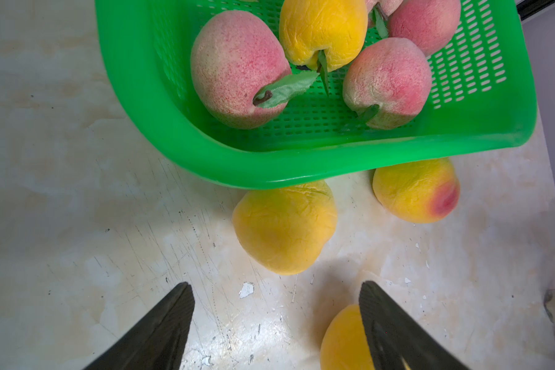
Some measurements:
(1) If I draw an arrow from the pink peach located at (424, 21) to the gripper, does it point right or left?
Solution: Left.
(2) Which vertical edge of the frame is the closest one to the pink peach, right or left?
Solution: Right.
